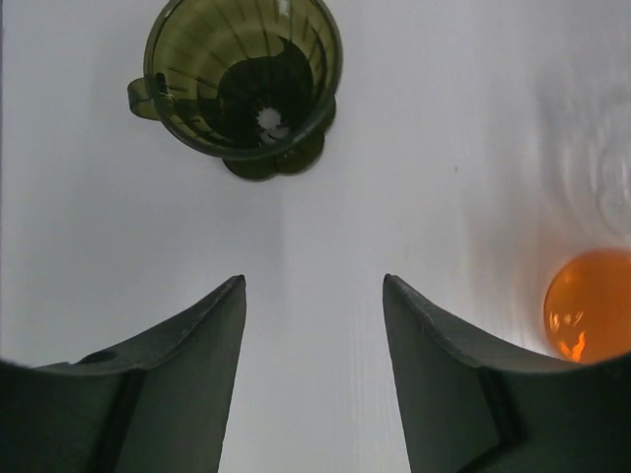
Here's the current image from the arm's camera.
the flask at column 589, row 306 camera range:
0.25 metres.
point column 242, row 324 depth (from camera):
0.14 metres.
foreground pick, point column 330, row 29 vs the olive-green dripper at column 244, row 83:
Point column 330, row 29.
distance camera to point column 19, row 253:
0.29 metres.
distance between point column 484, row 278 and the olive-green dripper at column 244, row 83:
0.21 metres.
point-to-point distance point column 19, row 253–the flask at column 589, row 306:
0.41 metres.
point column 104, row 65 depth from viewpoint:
0.29 metres.
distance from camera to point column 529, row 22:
0.27 metres.
